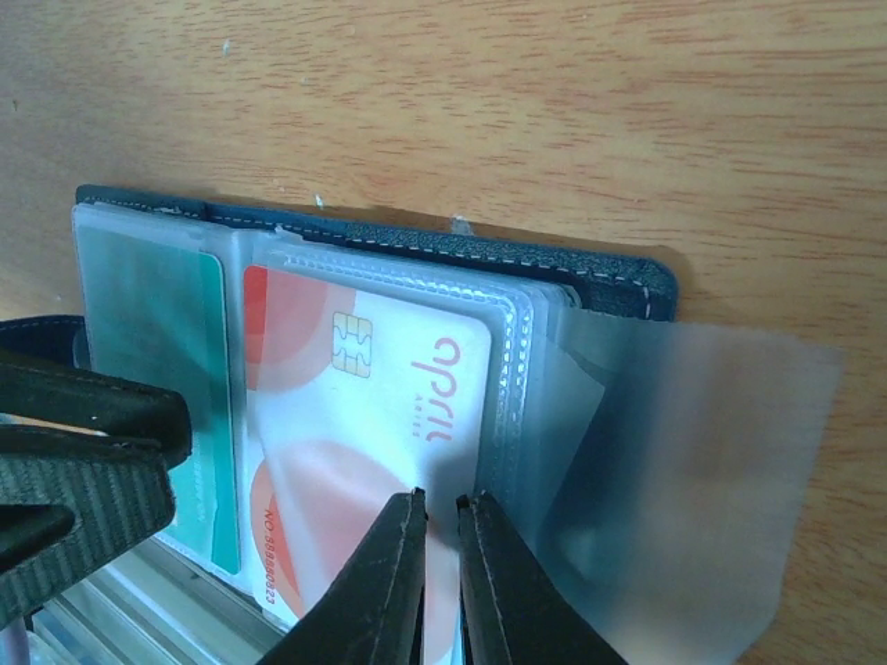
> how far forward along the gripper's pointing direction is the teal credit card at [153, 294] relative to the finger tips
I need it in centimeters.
4.6 centimeters
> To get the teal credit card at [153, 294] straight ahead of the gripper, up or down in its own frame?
up
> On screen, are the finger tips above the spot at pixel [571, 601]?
yes
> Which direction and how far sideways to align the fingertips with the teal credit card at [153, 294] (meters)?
left by 0.068 meters
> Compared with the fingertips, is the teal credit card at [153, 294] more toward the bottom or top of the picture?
top
